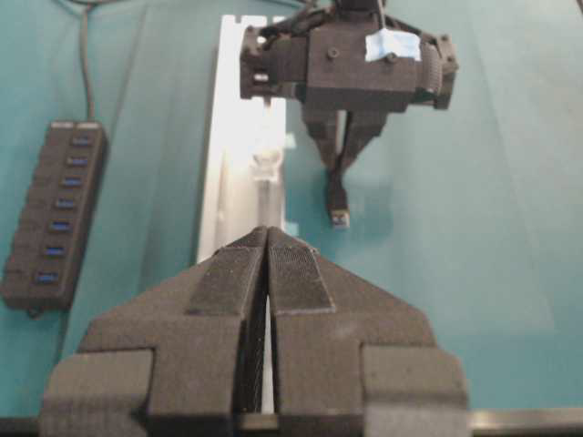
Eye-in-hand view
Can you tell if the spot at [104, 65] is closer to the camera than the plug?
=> no
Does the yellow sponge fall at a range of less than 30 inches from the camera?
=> This photo doesn't show any yellow sponge.
